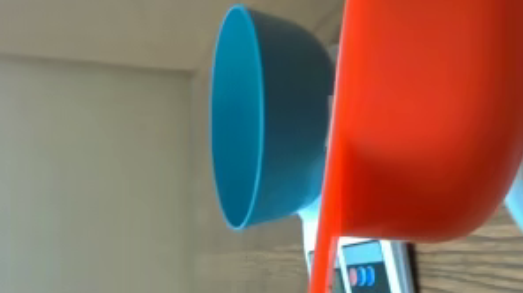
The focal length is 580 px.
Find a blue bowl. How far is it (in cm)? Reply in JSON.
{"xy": [272, 67], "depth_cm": 35.8}
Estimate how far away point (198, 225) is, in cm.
111.1
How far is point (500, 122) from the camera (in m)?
0.095
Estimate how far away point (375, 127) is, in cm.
9.3
